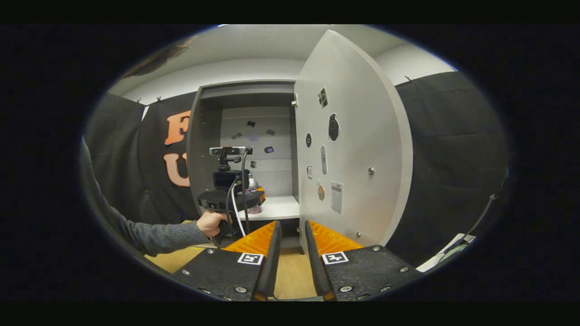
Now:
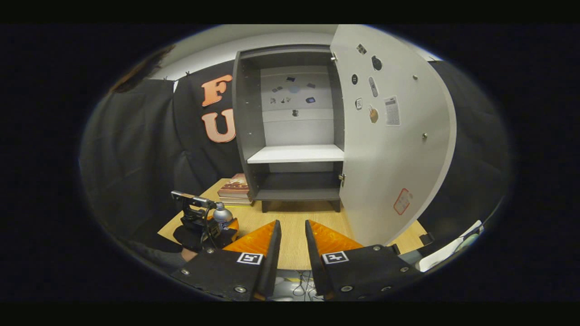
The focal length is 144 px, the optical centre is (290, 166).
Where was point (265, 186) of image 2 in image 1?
[224, 238]
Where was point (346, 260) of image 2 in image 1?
on the gripper
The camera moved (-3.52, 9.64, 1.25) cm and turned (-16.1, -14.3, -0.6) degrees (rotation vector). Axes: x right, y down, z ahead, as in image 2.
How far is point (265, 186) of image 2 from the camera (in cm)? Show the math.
Match in image 1: (224, 238)
Lens distortion: too large to triangulate
Depth ≈ 69.3 cm
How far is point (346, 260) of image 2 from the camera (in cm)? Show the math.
Match in image 1: it moves with the camera, so can't triangulate
Depth ≈ 6.2 cm
